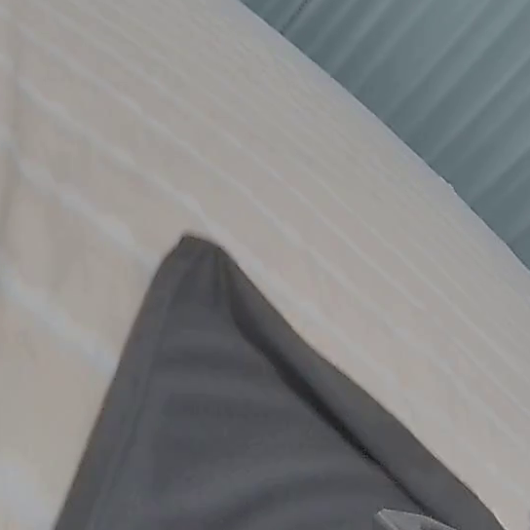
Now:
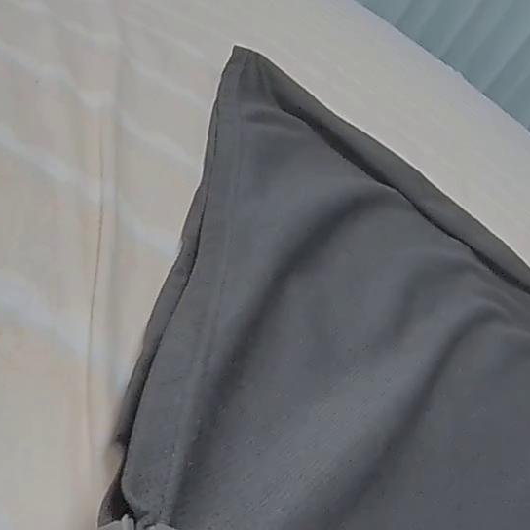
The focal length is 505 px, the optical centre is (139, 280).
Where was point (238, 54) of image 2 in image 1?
[186, 246]
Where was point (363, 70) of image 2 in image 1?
[352, 213]
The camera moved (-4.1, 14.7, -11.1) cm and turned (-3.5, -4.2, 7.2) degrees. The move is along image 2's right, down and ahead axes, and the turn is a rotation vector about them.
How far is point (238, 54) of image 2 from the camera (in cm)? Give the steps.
Match in image 1: (186, 246)
Lens distortion: too large to triangulate
Depth ≈ 40.1 cm
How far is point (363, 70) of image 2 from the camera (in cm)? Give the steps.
Match in image 1: (352, 213)
Lens distortion: too large to triangulate
Depth ≈ 62.0 cm
